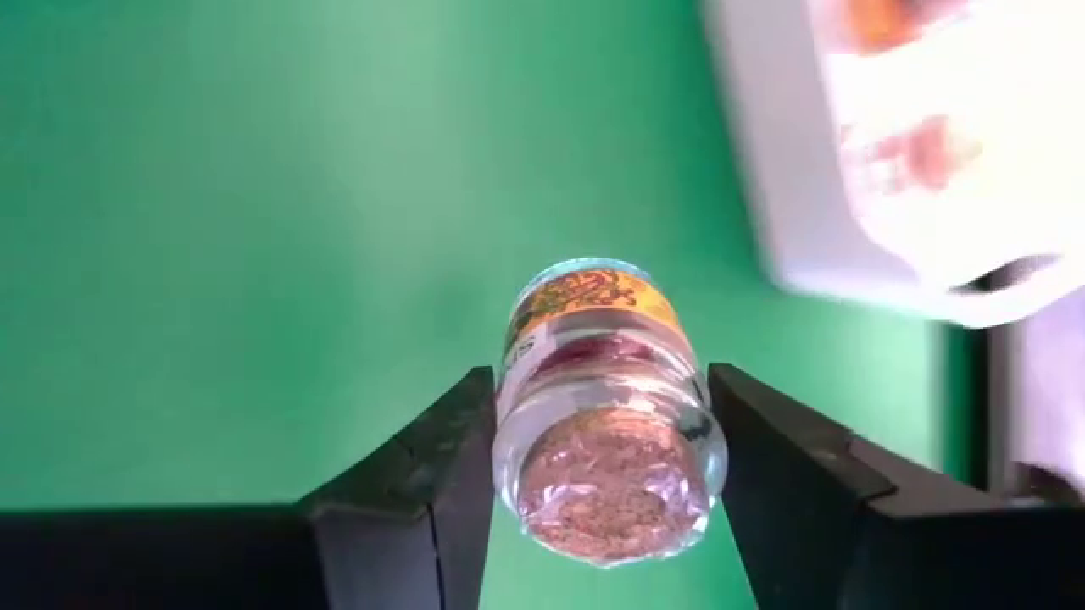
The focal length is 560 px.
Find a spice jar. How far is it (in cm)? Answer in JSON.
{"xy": [607, 443], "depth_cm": 7.7}
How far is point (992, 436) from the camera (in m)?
0.31
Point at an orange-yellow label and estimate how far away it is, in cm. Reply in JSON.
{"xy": [597, 288], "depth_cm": 10.3}
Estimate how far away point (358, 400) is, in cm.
18.3
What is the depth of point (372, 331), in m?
0.18
